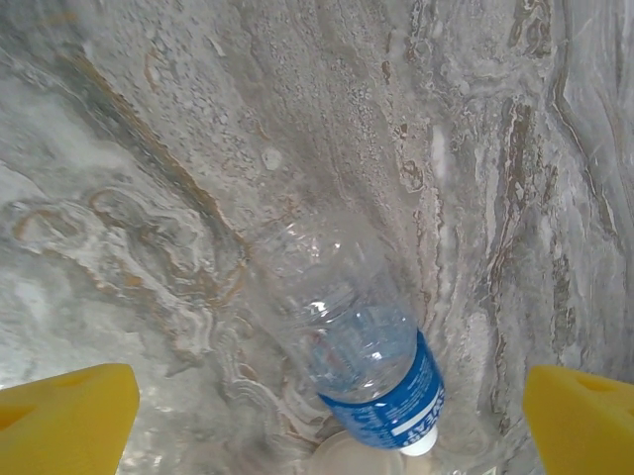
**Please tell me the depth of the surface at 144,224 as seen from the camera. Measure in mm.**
Estimated at 166 mm.

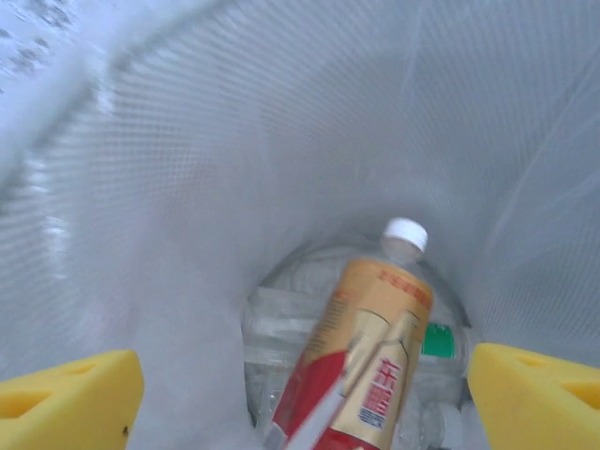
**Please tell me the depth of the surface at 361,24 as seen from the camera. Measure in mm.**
Estimated at 171 mm.

